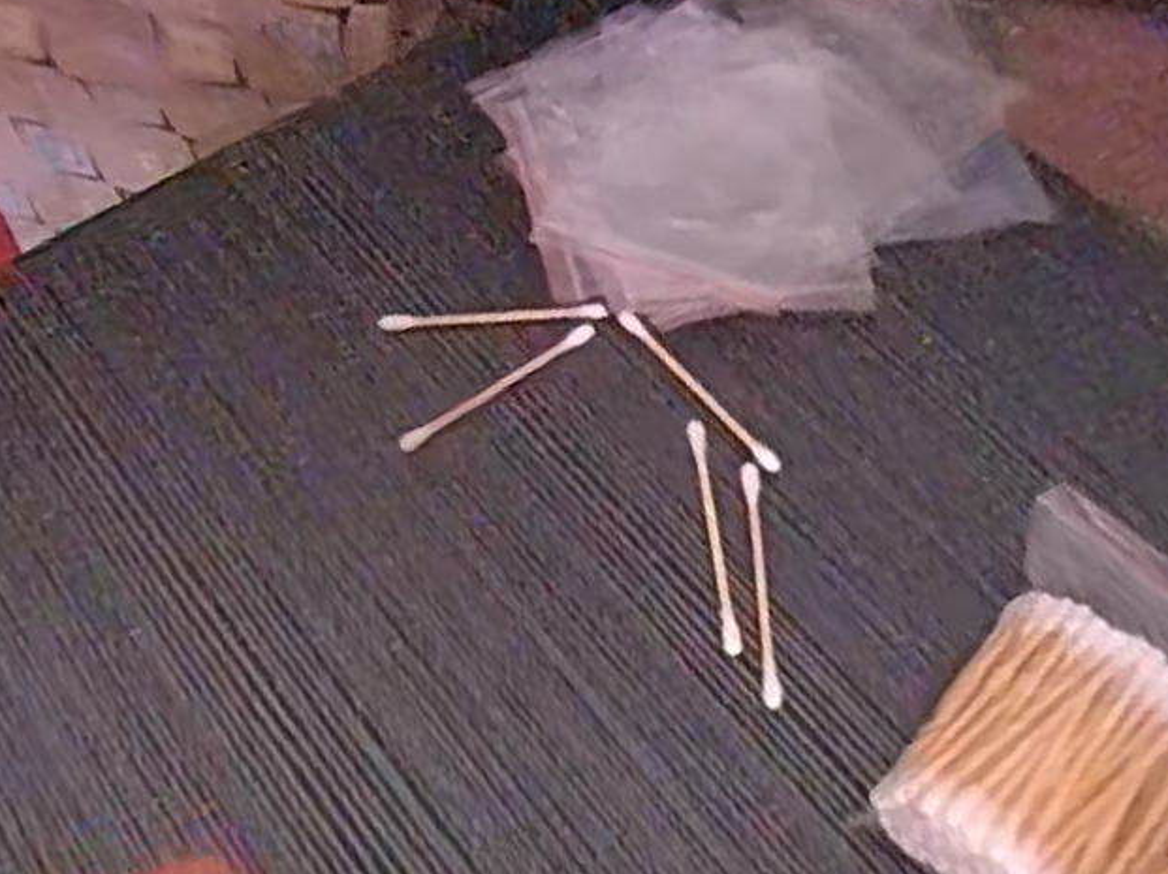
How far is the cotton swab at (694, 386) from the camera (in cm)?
41.1
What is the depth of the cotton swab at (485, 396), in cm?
40.6
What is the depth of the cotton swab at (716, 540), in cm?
37.8
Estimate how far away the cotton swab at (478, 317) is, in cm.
42.1
